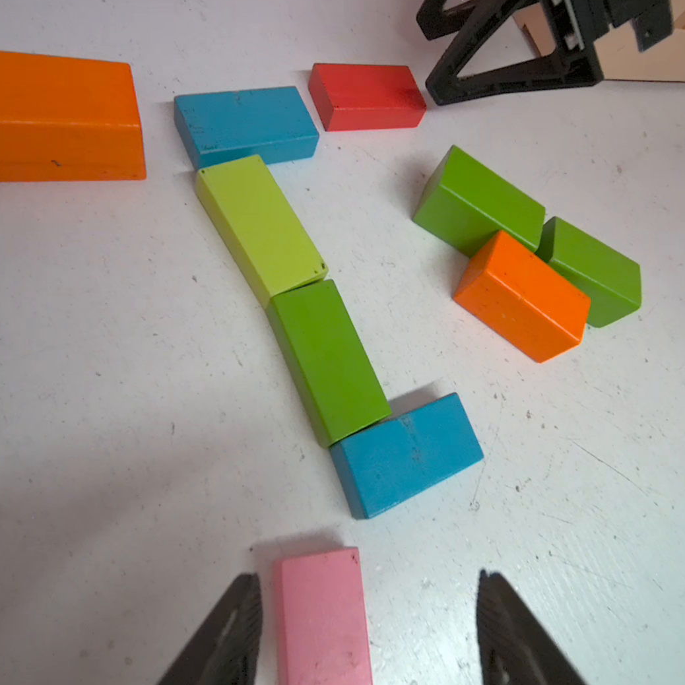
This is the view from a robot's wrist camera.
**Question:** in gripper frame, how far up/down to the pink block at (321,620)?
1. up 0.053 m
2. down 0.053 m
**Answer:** 2

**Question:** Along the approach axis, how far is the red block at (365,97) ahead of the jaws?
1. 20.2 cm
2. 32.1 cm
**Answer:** 1

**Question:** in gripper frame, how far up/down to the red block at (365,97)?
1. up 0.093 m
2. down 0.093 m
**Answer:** 1

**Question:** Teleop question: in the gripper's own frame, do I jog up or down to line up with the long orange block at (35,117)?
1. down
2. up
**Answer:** 2

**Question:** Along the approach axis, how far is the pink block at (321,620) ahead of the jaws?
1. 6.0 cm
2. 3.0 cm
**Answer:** 2

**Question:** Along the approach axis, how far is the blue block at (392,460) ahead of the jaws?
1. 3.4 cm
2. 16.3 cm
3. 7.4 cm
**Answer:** 3

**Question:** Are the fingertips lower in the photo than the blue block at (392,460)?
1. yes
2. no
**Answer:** 1

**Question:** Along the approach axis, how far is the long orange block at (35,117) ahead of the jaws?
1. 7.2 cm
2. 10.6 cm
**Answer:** 2

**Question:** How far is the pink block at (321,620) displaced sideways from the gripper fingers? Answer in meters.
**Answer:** left 0.015 m

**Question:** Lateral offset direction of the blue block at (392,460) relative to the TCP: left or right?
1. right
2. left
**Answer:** 1

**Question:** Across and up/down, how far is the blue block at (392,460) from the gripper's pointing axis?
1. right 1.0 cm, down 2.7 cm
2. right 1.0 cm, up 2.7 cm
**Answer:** 1

